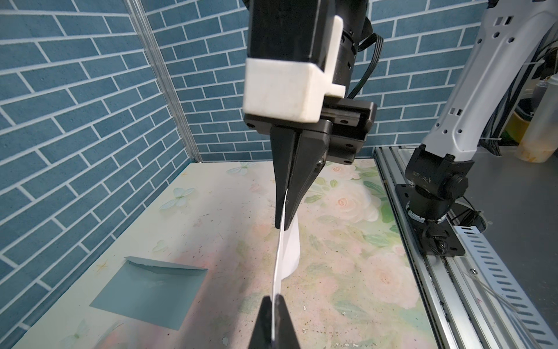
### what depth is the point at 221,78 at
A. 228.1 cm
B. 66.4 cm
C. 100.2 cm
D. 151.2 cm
B

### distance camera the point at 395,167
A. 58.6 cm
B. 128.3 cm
A

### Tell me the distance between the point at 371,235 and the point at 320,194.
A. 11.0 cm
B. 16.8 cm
B

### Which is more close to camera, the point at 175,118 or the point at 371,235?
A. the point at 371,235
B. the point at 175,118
A

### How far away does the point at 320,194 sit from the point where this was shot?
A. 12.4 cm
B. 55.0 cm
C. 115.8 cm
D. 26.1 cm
B

